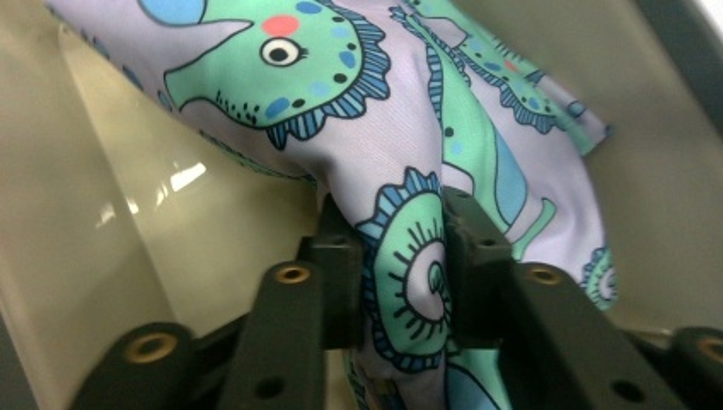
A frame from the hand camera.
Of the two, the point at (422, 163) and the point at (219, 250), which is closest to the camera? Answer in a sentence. That would be the point at (422, 163).
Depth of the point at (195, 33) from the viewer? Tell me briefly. Maybe 3.1 inches.
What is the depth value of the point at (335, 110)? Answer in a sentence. It's roughly 2.8 inches from the lens.
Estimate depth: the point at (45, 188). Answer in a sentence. The depth is 4.4 inches.
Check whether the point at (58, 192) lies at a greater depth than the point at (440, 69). yes
